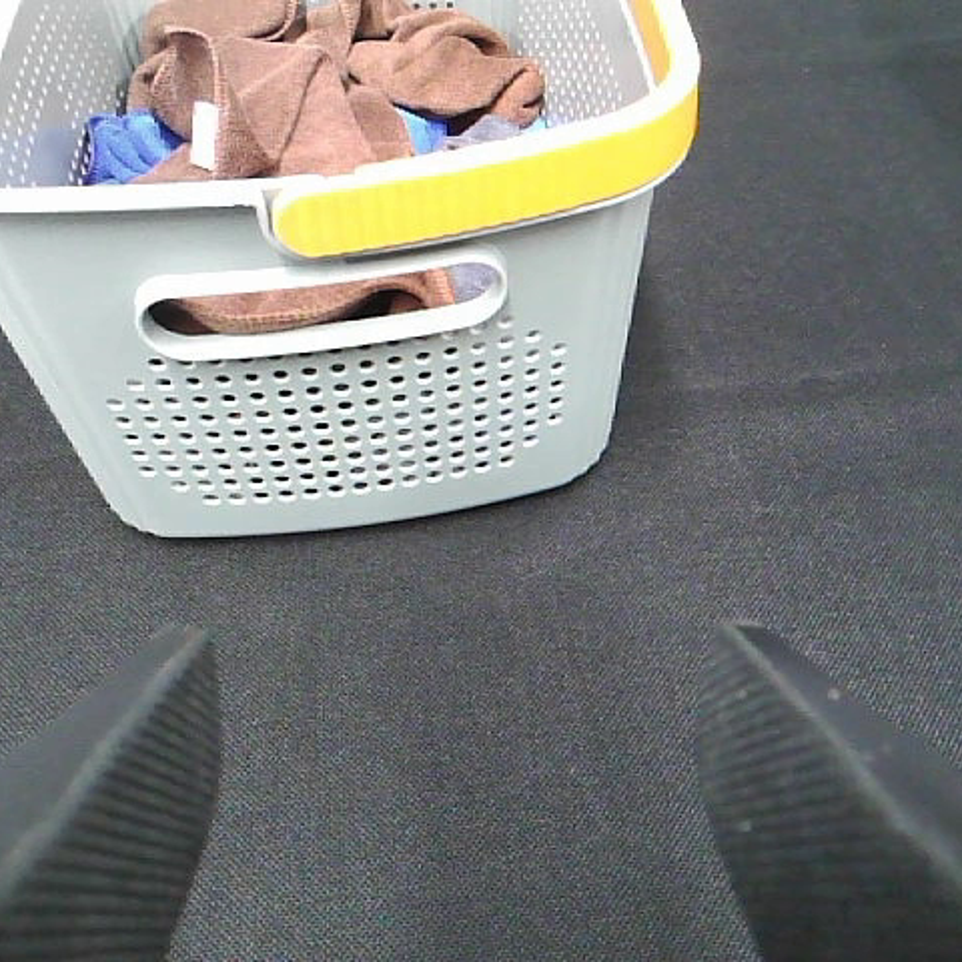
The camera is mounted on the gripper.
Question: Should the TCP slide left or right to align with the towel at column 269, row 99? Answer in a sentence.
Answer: The towel at column 269, row 99 lies to the gripper's left.

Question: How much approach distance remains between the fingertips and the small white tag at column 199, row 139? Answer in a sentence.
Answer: Depth-wise, along the approach, the small white tag at column 199, row 139 lies in front of the fingers by 36.4 cm.

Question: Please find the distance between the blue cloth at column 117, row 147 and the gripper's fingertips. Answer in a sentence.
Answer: The blue cloth at column 117, row 147 lies roughly 44.7 cm from the fingertips.

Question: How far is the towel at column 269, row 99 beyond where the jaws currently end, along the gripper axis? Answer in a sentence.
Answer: To be level with the towel at column 269, row 99, the gripper must still advance 40.5 cm.

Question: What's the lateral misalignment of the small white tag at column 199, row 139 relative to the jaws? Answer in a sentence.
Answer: Measured sideways from the fingers, the position of the small white tag at column 199, row 139 is 11.0 cm left.

